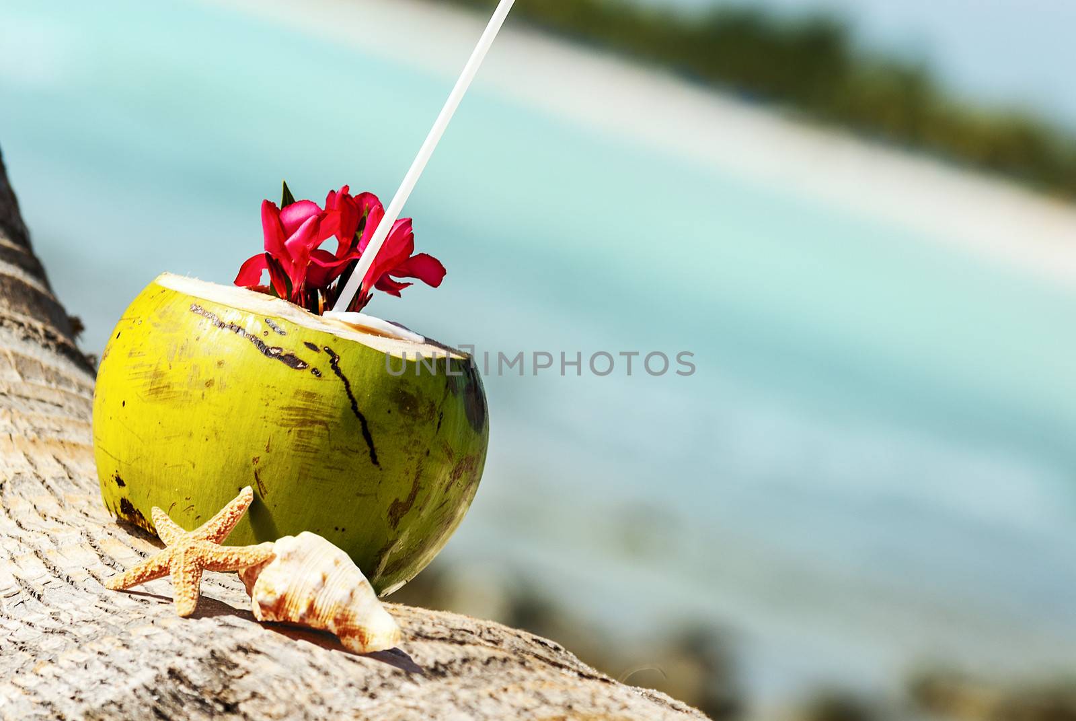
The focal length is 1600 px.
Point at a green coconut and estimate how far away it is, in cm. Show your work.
Location: (288, 426)
Edges: (97, 378), (481, 474)
Size in the image = √((481 - 97)² + (474 - 378)²) = 396 px
Actual size ≈ 17.1 cm
Depth = focal length · actual size / size in the image = 1600 · 17.1 / 396 = 69.1 cm
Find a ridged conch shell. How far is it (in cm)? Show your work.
Location: (321, 594)
Edges: (252, 566), (398, 637)
Size in the image = √((398 - 252)² + (637 - 566)²) = 162 px
Actual size ≈ 6.5 cm
Depth = focal length · actual size / size in the image = 1600 · 6.5 / 162 = 64.2 cm
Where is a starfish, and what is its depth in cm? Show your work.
Location: (195, 553)
Edges: (113, 590), (253, 499)
Size in the image = √((253 - 113)² + (590 - 499)²) = 167 px
Actual size ≈ 6.8 cm
Depth = focal length · actual size / size in the image = 1600 · 6.8 / 167 = 65.1 cm
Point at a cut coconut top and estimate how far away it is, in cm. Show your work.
Location: (304, 318)
Edges: (156, 279), (466, 357)
Size in the image = √((466 - 156)² + (357 - 279)²) = 320 px
Actual size ≈ 14.0 cm
Depth = focal length · actual size / size in the image = 1600 · 14.0 / 320 = 70.0 cm
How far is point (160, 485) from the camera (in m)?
0.70
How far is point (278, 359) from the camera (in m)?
0.68
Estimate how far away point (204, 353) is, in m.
0.68
